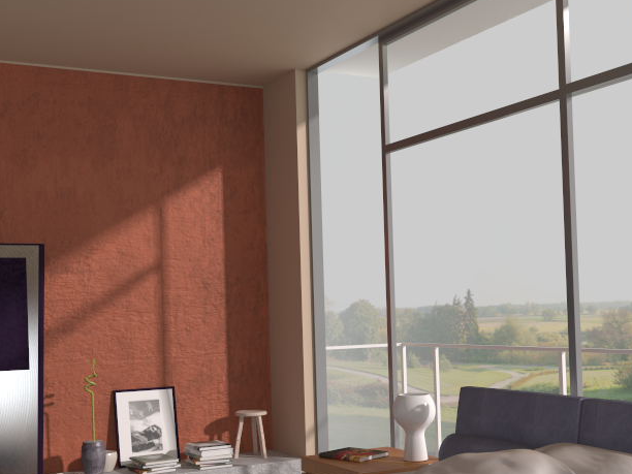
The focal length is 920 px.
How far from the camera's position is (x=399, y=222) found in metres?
23.7

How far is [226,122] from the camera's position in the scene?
23.7ft

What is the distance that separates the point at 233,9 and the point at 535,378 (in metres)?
18.8

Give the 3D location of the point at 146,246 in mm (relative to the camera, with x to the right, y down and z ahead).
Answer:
(-1262, 71, 6833)

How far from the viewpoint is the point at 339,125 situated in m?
24.2

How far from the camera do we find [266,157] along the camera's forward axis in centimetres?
731

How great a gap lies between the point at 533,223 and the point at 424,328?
12.5 feet

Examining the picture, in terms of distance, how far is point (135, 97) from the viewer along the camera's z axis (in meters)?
6.90

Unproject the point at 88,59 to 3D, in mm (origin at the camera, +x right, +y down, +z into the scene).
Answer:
(-1592, -1239, 6499)

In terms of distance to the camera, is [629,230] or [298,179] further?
[629,230]

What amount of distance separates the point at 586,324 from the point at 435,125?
6.31m

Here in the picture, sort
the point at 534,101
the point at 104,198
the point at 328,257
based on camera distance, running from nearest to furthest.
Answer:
1. the point at 534,101
2. the point at 104,198
3. the point at 328,257

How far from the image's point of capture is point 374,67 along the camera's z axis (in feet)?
22.7

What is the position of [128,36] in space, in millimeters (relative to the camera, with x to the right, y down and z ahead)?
(-1208, -1290, 5999)

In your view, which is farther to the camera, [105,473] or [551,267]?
[551,267]

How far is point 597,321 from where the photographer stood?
22.5 metres

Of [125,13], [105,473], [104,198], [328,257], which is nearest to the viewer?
[125,13]

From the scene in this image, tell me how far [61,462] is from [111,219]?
1.77 metres

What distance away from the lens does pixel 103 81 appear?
6.79 metres

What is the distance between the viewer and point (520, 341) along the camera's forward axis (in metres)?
22.8

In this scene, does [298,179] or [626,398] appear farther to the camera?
[626,398]

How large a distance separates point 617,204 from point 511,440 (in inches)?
776

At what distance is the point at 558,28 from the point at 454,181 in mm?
19077
